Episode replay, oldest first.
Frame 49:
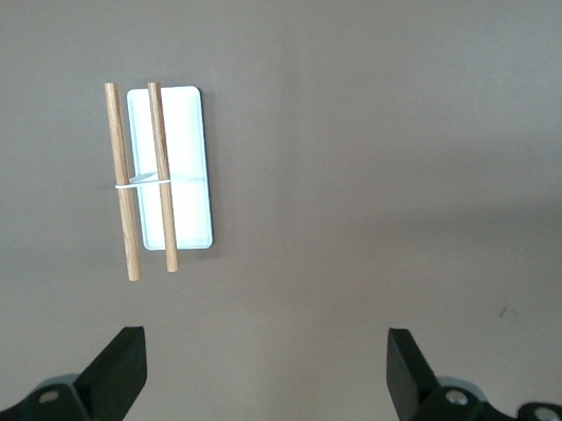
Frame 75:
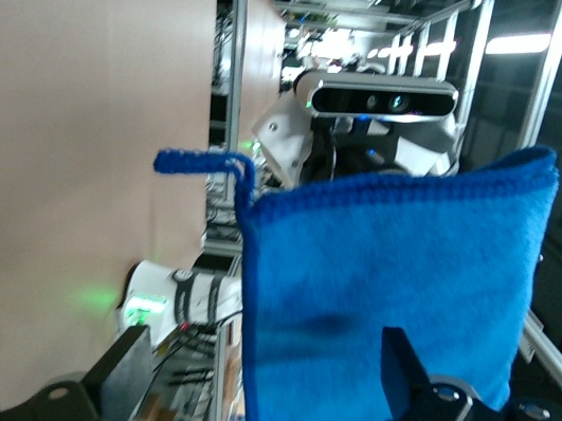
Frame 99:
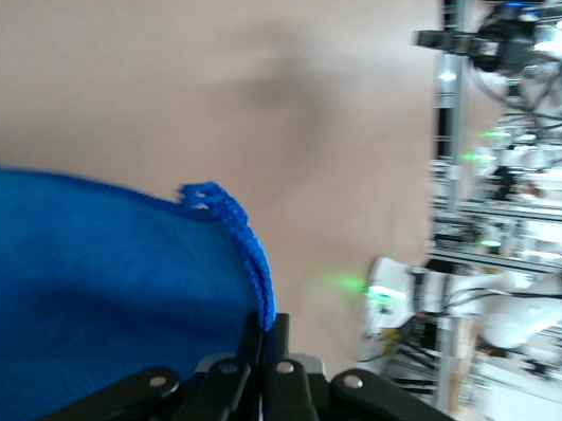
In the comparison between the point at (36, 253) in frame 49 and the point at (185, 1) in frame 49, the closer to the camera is the point at (185, 1) in frame 49.
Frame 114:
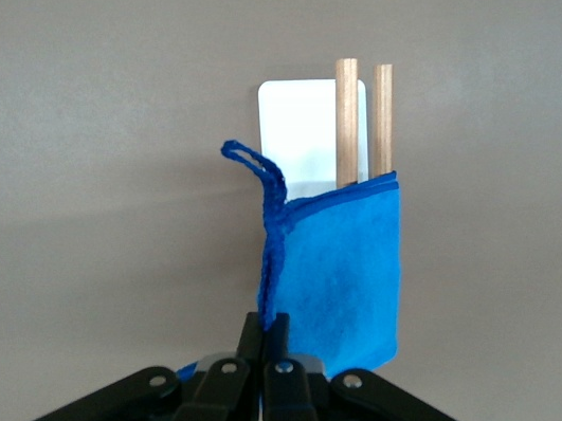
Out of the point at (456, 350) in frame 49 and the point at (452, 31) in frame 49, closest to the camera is the point at (452, 31) in frame 49.
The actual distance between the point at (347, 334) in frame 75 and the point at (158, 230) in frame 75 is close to 40 inches.
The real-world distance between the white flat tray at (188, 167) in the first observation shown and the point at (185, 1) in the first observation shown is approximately 9 inches.
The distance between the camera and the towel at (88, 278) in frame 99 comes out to 7 inches.
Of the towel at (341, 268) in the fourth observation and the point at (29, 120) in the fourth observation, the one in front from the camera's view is the towel at (341, 268) in the fourth observation.
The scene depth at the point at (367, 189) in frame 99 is 42 inches.
